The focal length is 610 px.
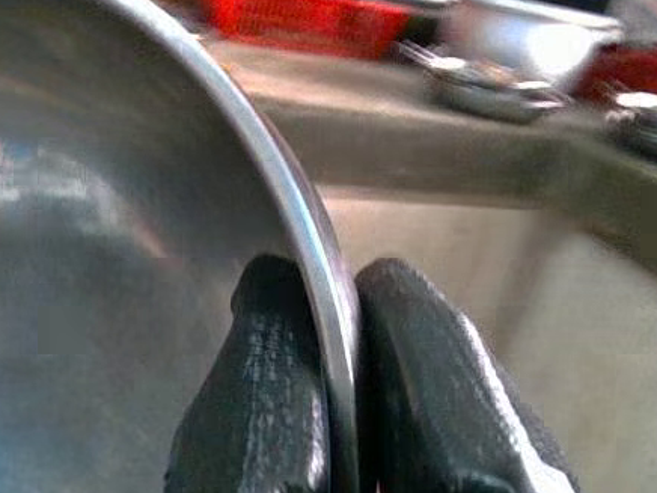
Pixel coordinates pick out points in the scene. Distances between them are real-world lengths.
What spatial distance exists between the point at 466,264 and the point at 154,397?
0.643 m

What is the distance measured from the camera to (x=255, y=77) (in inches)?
24.75

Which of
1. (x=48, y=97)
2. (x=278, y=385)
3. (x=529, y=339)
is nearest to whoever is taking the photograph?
(x=278, y=385)

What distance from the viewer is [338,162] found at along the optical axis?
60.8 cm

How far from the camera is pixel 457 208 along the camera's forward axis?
0.690m

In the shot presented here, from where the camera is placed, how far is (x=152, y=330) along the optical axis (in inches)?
4.81

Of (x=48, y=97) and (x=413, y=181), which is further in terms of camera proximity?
(x=413, y=181)

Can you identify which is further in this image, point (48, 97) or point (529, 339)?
point (529, 339)

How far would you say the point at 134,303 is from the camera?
0.406ft

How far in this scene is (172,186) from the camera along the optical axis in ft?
0.381

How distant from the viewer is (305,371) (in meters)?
0.066

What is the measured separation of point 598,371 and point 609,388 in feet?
0.064

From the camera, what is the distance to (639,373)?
0.634 m

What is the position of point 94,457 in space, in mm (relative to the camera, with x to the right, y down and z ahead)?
(-48, 43, 123)

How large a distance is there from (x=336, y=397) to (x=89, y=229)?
79 mm

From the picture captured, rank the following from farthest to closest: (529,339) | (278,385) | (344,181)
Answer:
(529,339) > (344,181) > (278,385)

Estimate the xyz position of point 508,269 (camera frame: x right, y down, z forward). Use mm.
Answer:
(215, 27, 760)

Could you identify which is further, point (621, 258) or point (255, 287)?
point (621, 258)

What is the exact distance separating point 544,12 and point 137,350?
83.5cm

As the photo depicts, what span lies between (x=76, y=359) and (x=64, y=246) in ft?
0.079

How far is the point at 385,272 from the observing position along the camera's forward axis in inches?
3.29

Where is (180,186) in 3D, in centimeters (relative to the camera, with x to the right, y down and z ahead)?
(-2.8, -1.1, 11.5)

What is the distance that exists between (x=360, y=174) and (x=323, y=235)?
21.90 inches
